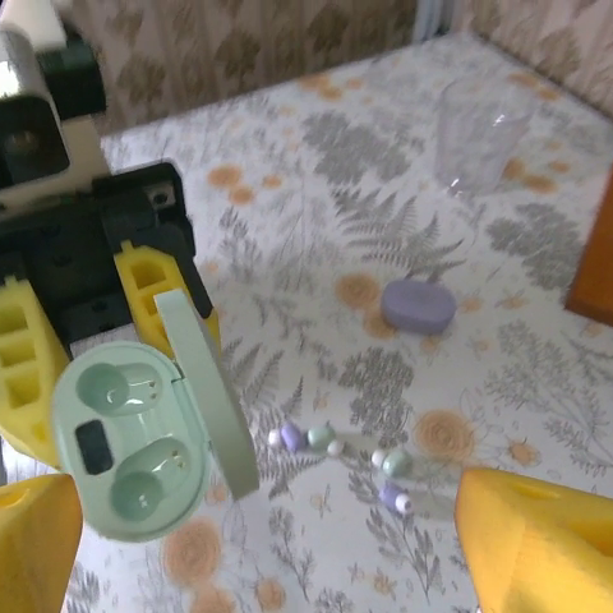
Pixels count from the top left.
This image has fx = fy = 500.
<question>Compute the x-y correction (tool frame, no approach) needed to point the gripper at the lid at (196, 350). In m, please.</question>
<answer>Left 0.017 metres; up 0.011 metres</answer>
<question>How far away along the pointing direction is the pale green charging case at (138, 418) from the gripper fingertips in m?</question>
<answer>0.051 metres</answer>
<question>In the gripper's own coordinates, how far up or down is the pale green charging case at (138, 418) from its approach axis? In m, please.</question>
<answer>Down 0.021 metres</answer>
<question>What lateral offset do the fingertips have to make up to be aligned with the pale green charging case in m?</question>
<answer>Left 0.038 metres</answer>
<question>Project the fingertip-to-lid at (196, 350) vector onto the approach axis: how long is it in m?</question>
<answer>0.035 metres</answer>
